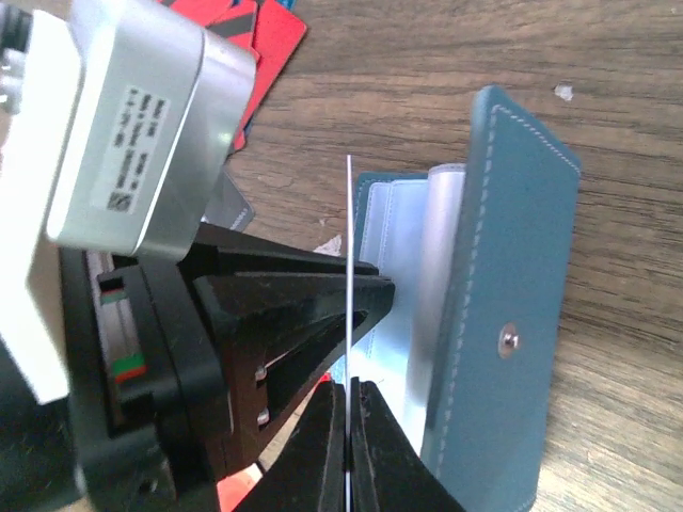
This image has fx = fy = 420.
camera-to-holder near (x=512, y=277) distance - 0.105 metres
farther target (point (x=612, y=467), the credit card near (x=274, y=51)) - The credit card near (x=274, y=51)
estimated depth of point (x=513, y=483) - 0.120 metres
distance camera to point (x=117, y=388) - 0.078 metres
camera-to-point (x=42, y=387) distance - 0.078 metres
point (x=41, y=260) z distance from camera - 0.069 metres
